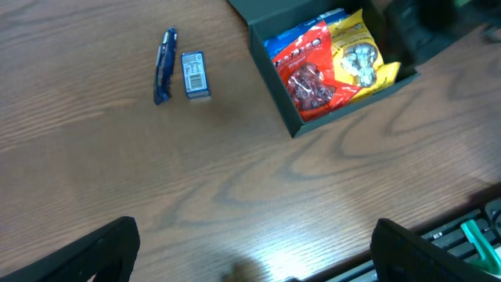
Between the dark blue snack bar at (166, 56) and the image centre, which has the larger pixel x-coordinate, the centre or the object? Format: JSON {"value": "the centre"}
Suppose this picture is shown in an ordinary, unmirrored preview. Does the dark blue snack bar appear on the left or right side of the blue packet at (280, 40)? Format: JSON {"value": "left"}
